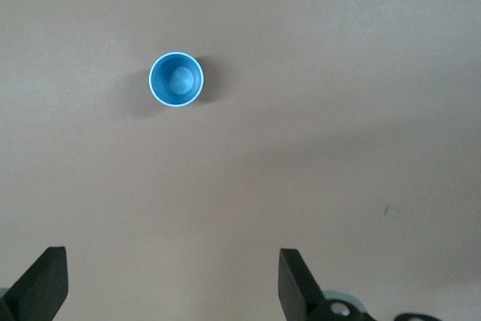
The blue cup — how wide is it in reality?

Maybe 8.5 cm.

